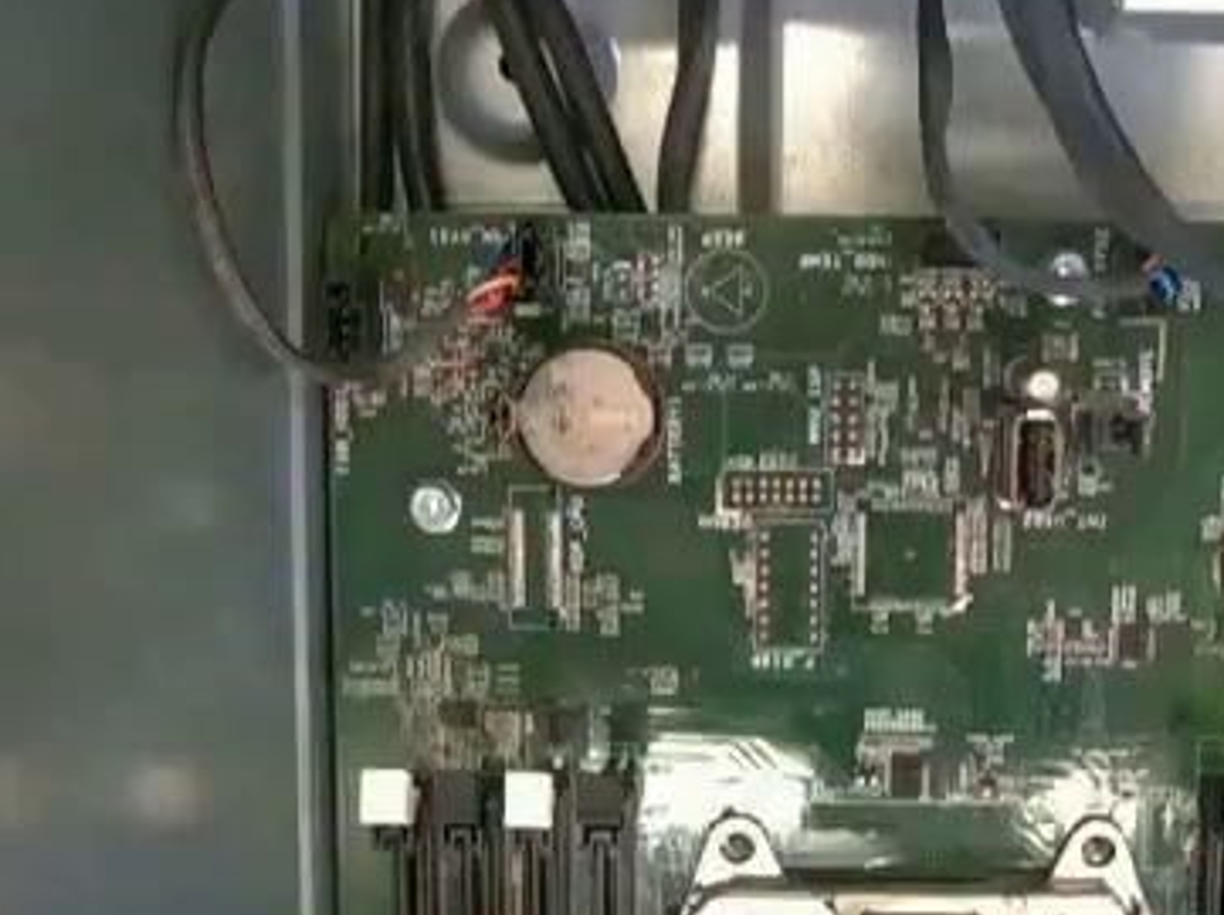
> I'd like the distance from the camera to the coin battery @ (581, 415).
Approx. 0.199 metres
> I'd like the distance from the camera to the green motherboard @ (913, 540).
Approx. 0.207 metres
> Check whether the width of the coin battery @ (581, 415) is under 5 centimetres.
Yes
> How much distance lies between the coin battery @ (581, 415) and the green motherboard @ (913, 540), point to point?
Approx. 0.054 metres
